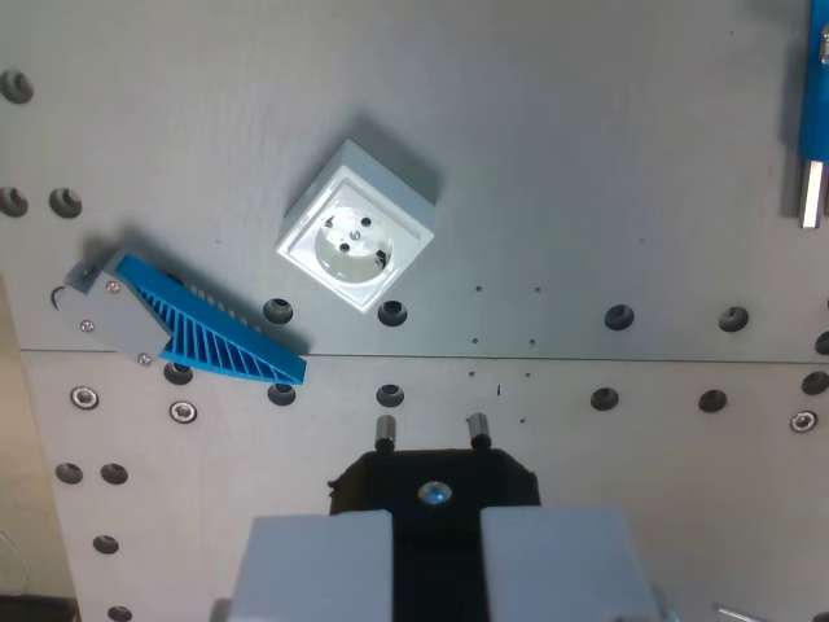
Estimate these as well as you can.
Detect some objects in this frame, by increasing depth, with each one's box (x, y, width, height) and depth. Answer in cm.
- white power socket: [276, 140, 159, 172]; 41.9 cm
- blue tool: [53, 251, 253, 134]; 43.3 cm

